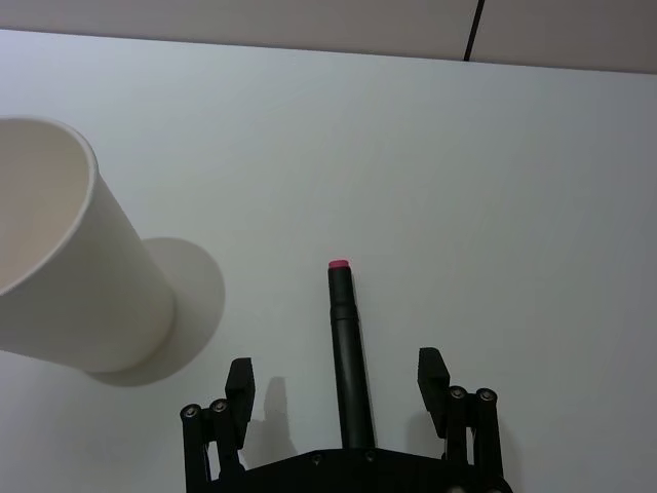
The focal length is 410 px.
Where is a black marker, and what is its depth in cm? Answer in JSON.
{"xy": [356, 430], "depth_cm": 20.5}
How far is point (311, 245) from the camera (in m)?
0.283
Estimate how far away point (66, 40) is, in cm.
39.8
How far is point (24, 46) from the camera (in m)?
0.402
